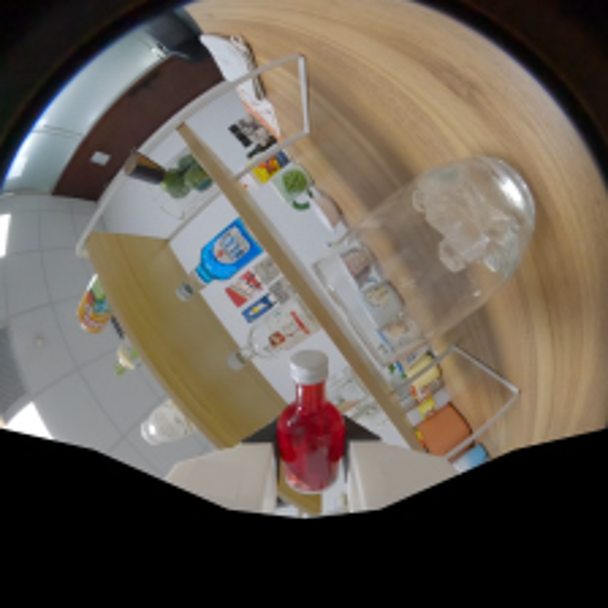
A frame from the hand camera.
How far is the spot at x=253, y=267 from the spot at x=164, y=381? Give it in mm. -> 1886 millimetres.
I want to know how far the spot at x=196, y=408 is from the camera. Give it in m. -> 0.214 metres.
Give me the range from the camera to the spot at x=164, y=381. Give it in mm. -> 198 millimetres.
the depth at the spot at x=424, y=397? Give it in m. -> 0.625 metres.
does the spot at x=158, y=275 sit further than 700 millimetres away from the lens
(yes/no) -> No.
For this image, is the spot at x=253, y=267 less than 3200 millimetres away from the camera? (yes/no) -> Yes.
